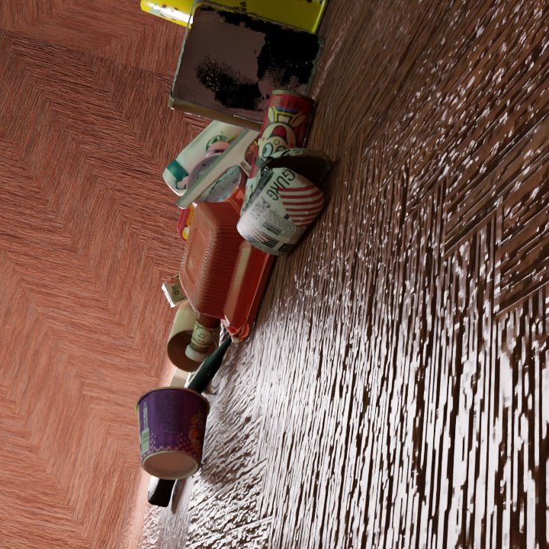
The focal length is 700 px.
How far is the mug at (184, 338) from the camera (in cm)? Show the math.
Edge pixels: (185, 301), (185, 385)
Actual span ≈ 13.8 cm
Span in pixels = 385 - 301 = 84 px
Distance = focal length × actual span / span in pixels = 700 × 13.8 / 84 = 115.0 cm
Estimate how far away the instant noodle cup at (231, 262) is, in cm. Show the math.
Edge pixels: (234, 197), (235, 340)
Actual span ≈ 18.3 cm
Span in pixels = √((235 - 234)² + (340 - 197)²) = 143 px
Distance = focal length × actual span / span in pixels = 700 × 18.3 / 143 = 89.6 cm
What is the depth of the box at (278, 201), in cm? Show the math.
Edge pixels: (315, 150), (261, 250)
Actual span ≈ 11.1 cm
Span in pixels = √((315 - 261)² + (250 - 150)²) = 114 px
Distance = focal length × actual span / span in pixels = 700 × 11.1 / 114 = 68.2 cm
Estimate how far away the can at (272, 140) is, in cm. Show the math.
Edge pixels: (291, 91), (246, 200)
Actual span ≈ 14.1 cm
Span in pixels = √((291 - 246)² + (200 - 91)²) = 118 px
Distance = focal length × actual span / span in pixels = 700 × 14.1 / 118 = 83.6 cm
